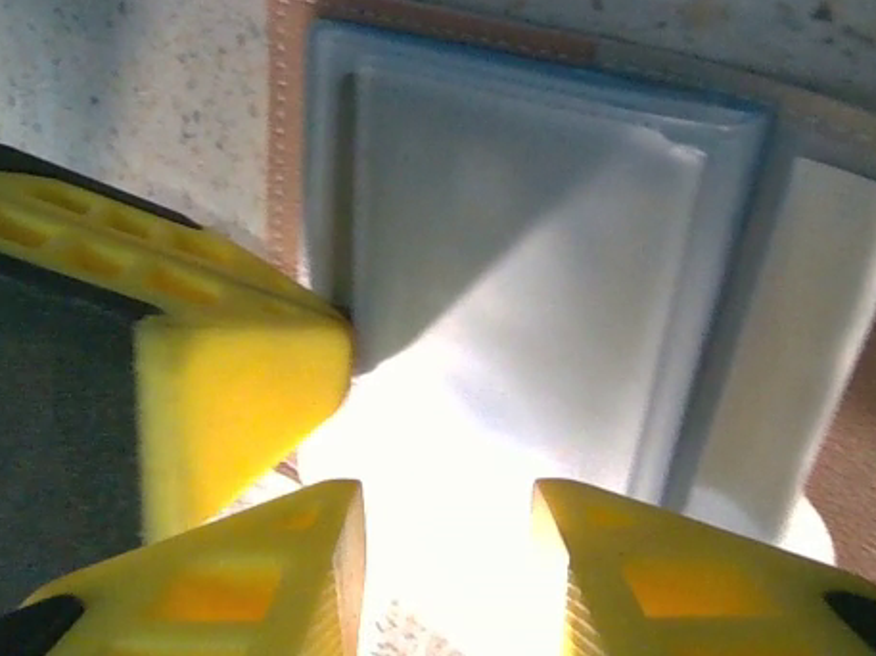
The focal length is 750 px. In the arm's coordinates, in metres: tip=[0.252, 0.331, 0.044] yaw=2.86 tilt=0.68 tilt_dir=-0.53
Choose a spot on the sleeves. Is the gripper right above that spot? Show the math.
Sleeves: at (530, 288)
Going straight down, the gripper lands at: (537, 440)
Error right in the picture: about 0.000 m
Error up in the picture: about 0.025 m
Picture right, in the arm's axes = (cos(yaw), sin(yaw)) = (cos(2.86), sin(2.86)) = (-0.961, 0.278)
Picture up, in the arm's axes = (-sin(yaw), cos(yaw)) = (-0.278, -0.961)
Move = error right * picture right + error up * picture up = 0.000 * (-0.961, 0.278) + 0.025 * (-0.278, -0.961) = (-0.007, -0.024) m
Goal = tip + move = (0.252, 0.331) + (-0.007, -0.024) = (0.245, 0.307) m
Length of the move = sqrt((-0.007)^2 + (-0.024)^2) = 0.025 m
Lined up (within 0.02 m)? 0.025 >= 0.02, so no
